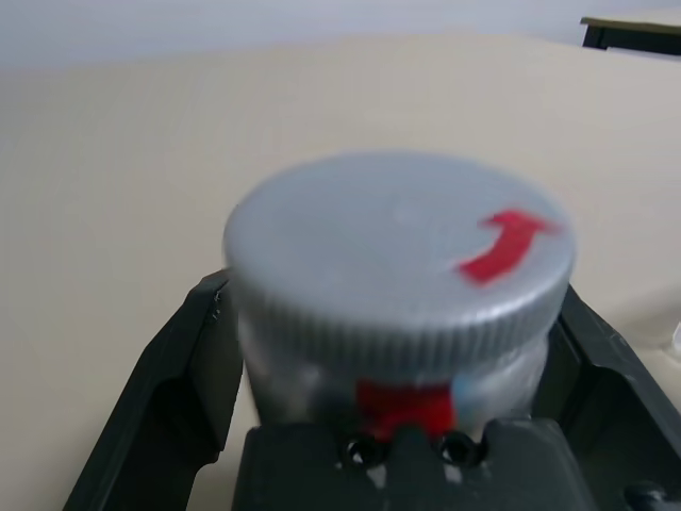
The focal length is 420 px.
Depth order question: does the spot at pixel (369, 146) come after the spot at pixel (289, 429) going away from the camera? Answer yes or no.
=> yes
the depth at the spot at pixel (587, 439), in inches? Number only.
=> 3.1
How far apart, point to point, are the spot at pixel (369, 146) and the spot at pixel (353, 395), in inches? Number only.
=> 12.7
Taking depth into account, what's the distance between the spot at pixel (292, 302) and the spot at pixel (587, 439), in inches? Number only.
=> 2.5
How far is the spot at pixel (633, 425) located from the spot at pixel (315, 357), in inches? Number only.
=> 2.2
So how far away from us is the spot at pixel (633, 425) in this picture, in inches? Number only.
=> 2.8
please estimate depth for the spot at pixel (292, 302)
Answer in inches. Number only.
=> 2.7
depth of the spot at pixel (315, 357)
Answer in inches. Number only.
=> 2.8
